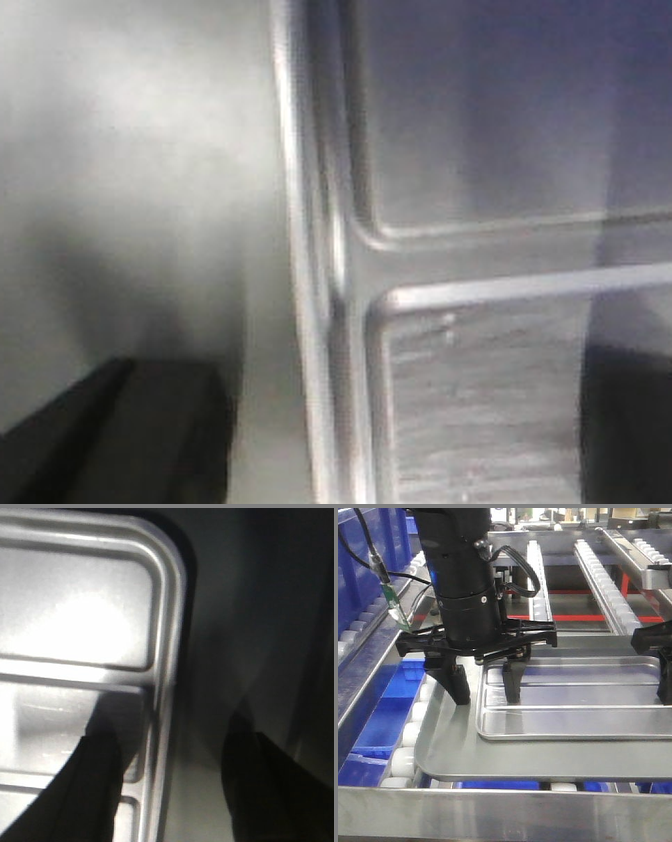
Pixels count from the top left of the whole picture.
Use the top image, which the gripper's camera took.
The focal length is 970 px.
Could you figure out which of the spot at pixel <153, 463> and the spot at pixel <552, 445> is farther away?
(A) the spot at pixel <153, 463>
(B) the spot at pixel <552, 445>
(B) the spot at pixel <552, 445>
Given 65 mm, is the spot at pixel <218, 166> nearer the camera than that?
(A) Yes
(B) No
(B) No
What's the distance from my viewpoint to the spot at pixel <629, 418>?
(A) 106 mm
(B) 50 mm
(A) 106 mm
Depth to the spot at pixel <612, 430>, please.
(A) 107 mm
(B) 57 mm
(A) 107 mm
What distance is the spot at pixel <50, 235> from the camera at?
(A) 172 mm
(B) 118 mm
(B) 118 mm
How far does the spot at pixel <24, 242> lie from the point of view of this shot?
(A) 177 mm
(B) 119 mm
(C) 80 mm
(B) 119 mm
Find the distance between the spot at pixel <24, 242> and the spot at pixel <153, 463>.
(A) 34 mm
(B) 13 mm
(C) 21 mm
(A) 34 mm
